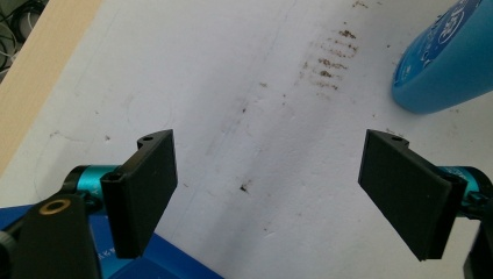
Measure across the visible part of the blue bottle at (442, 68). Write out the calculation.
True size ≈ 6.7 cm
Edges: (442, 16), (442, 108)
Size in the image = 108 - 16 = 92 px
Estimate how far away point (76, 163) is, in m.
0.273
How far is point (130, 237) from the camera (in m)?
0.073
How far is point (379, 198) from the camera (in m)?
0.094
